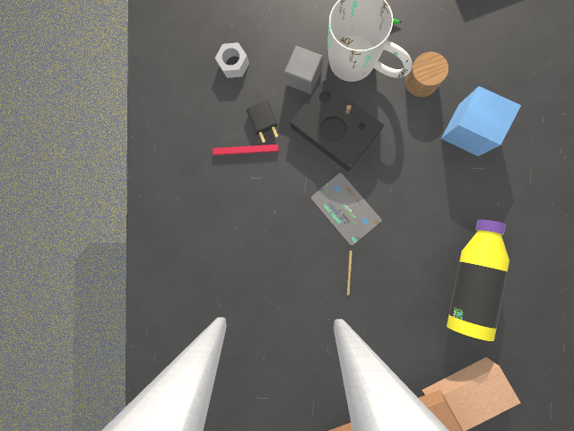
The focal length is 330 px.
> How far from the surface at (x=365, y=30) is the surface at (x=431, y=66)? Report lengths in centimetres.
Around 10.1 cm.
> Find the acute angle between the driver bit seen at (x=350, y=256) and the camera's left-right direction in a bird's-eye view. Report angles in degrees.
Around 86 degrees.
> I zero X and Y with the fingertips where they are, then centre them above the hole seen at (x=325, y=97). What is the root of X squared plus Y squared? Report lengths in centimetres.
Around 21.6 cm.
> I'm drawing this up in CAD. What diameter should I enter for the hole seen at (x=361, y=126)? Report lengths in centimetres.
Around 0.9 cm.
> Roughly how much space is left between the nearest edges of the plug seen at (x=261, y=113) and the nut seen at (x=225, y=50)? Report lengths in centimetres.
Around 5.2 cm.
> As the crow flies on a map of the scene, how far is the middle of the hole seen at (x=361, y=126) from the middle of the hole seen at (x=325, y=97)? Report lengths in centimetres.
Around 6.1 cm.
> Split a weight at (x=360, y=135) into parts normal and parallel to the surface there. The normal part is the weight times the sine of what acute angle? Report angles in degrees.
Around 90 degrees.
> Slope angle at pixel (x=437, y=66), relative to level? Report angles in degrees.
Around 0 degrees.
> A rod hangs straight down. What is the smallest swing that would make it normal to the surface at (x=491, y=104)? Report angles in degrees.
Around 0 degrees.
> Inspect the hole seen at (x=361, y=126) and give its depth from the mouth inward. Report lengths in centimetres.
Around 0.6 cm.
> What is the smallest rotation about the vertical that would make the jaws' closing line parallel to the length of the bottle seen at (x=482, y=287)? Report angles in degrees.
Around 78 degrees.
